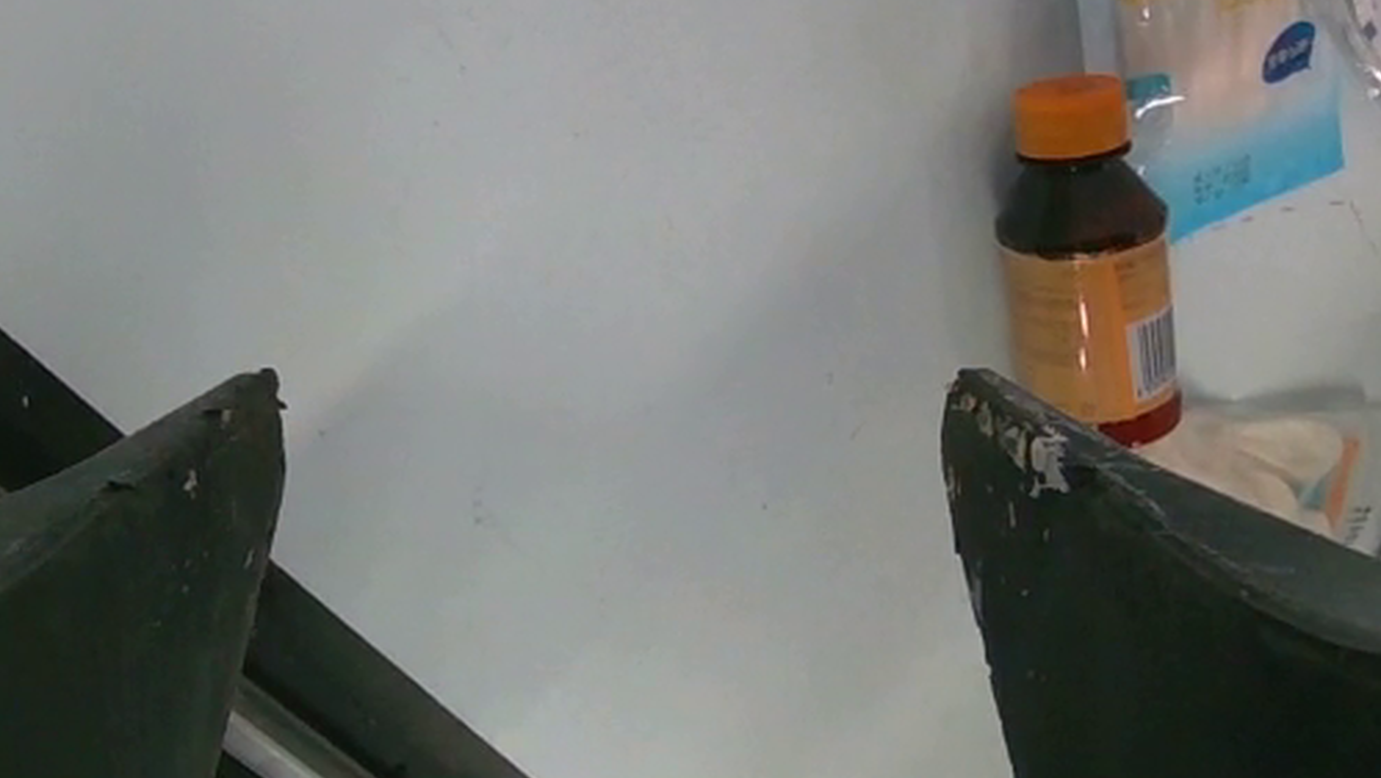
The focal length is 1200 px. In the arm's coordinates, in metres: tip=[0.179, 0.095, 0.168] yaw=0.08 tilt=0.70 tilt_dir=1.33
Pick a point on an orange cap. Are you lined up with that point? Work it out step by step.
Orange cap: pixel (1072, 117)
Spot straight below the gripper: (450, 192)
Gap right in the image ≈ 0.157 m
Gap up in the image ≈ 0.018 m
Image right, in the arm's axes = (cos(yaw), sin(yaw)) = (cos(0.08), sin(0.08)) = (0.997, 0.080)
Image up, in the arm's axes = (-sin(yaw), cos(yaw)) = (-0.080, 0.997)
Move = gap right × image right + gap up × image up = 0.157 × (0.997, 0.080) + 0.018 × (-0.080, 0.997) = (0.155, 0.031) m
Goal = tip + move = (0.179, 0.095) + (0.155, 0.031) = (0.334, 0.126) m
Length of the move = √(0.155² + 0.031²) = 0.158 m
Lined up (within 0.02 m)? 0.158 ≥ 0.02, so no
